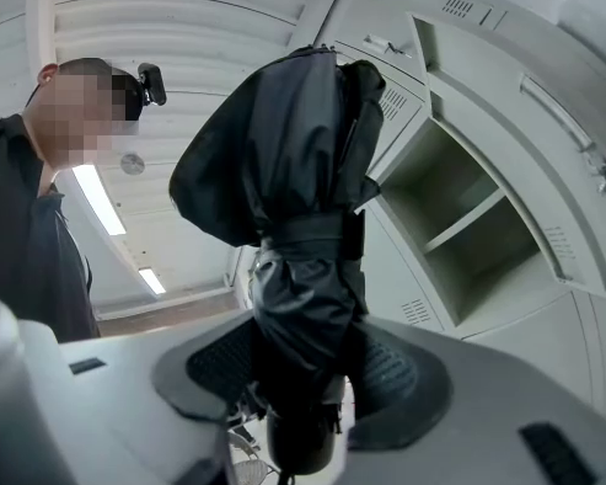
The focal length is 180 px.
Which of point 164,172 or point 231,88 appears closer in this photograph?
point 231,88

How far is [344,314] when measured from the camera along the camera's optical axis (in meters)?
0.098

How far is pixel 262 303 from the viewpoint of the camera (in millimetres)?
98

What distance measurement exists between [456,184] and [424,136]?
1.176 ft

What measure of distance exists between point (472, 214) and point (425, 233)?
0.856 ft

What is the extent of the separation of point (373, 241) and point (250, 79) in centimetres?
50.6

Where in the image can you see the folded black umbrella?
[295, 193]

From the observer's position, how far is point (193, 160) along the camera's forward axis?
9.4 centimetres

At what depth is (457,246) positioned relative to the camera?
2.087ft

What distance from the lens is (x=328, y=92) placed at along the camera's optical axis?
0.088 metres

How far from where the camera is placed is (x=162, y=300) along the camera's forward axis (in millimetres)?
3746

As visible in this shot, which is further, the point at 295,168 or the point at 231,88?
the point at 231,88

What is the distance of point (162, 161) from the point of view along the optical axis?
5.034 ft

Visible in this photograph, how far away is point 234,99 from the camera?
9.0 cm

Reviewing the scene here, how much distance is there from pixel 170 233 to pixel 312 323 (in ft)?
10.201

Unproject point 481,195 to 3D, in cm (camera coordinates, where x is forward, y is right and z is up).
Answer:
(49.8, 64.5, 15.7)

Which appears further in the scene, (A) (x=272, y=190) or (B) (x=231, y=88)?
(B) (x=231, y=88)

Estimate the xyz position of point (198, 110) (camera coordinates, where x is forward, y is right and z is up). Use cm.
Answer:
(128.4, -93.8, 113.9)
